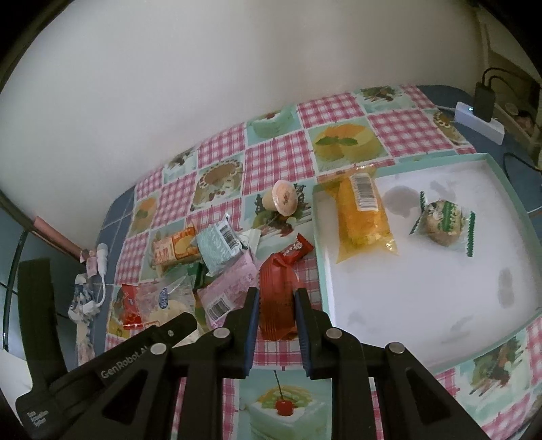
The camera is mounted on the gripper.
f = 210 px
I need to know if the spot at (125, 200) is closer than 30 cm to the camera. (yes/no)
No.

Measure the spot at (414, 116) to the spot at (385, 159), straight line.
14.9 cm or so.

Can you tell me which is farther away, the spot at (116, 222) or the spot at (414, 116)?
The spot at (116, 222), it's more distant.

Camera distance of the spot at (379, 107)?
30.9 cm from the camera.

